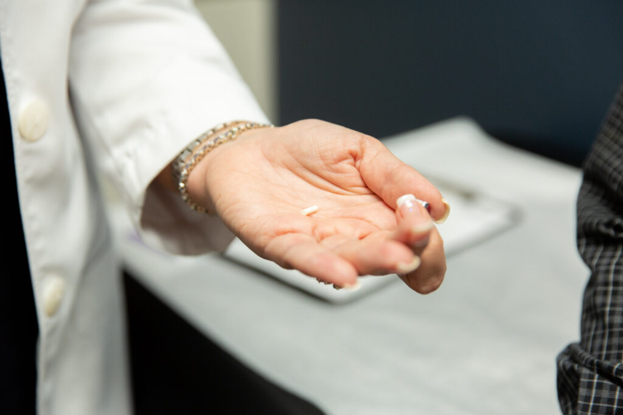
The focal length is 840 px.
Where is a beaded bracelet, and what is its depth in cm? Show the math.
Pixel: (204, 149)
Endpoints: (177, 189), (236, 121)
Span in the image = √((236 − 177)² + (189 − 121)²) = 90 px
Real span ≈ 4.8 cm
Depth = focal length × real span / span in the image = 840 × 4.8 / 90 = 44.8 cm
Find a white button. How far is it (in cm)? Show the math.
Pixel: (33, 120)
Endpoints: (27, 140), (41, 100)
Span in the image = √((41 − 27)² + (140 − 100)²) = 42 px
Real span ≈ 2.2 cm
Depth = focal length × real span / span in the image = 840 × 2.2 / 42 = 44.0 cm
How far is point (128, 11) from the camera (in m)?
0.48
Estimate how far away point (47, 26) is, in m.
0.43
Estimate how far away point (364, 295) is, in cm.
57.4
